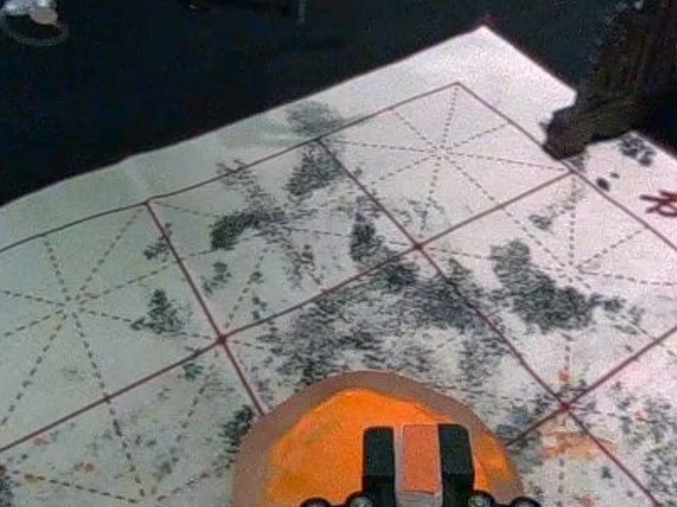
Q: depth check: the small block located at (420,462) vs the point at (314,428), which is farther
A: point at (314,428)
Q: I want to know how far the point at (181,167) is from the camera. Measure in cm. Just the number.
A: 36.1
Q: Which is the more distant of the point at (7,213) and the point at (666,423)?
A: point at (7,213)
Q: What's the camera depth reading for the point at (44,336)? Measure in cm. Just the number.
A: 29.0
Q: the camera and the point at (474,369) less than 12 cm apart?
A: Nope.
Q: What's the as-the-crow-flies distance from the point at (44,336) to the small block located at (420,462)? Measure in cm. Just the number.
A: 20.3
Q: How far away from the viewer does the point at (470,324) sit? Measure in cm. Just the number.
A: 27.7
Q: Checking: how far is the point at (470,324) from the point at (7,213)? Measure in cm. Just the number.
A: 23.7
